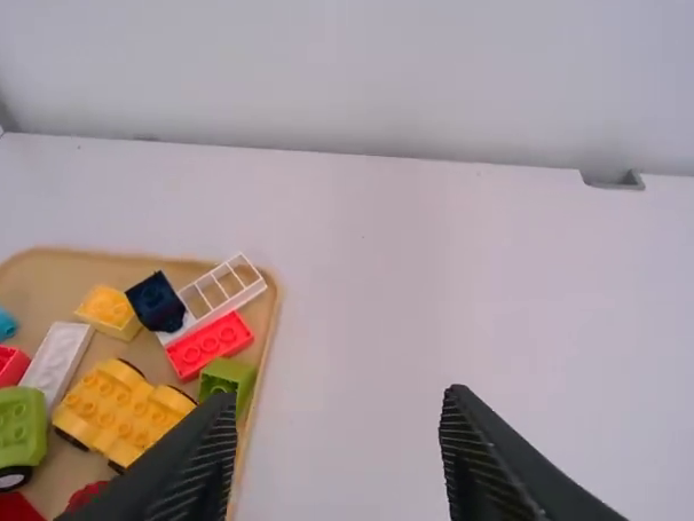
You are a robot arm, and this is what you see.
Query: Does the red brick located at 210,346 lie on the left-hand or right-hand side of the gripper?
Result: left
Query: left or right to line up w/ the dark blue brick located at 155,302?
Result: left
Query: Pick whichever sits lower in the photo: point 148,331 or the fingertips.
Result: the fingertips
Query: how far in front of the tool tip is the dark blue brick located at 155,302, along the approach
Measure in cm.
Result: 21.4
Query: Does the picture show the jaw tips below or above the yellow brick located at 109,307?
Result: below
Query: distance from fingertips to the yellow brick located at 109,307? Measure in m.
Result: 0.333
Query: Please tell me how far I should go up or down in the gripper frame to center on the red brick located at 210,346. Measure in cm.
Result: down by 15.1
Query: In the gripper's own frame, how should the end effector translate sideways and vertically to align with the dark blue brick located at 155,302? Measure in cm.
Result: left by 13.8, down by 11.0
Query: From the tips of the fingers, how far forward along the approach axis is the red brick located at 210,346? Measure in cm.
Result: 21.3
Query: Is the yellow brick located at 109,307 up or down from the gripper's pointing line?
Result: down
